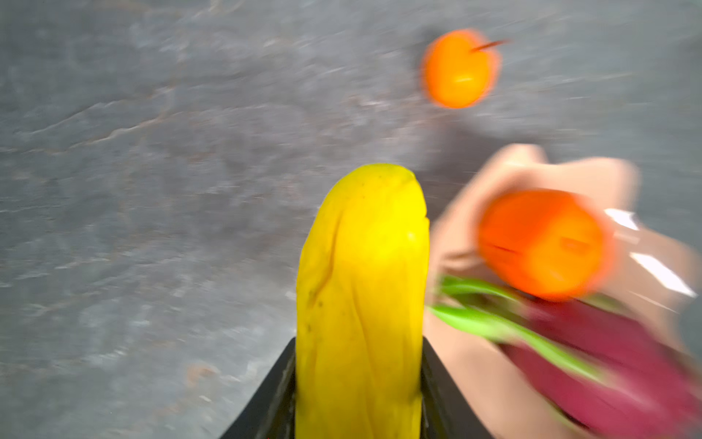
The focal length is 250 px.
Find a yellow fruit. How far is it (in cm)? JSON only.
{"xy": [364, 259], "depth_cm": 6.7}
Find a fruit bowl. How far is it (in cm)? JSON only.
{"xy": [508, 416], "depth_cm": 20.0}
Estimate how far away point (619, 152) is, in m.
0.294
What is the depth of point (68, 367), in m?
0.160
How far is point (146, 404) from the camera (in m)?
0.167
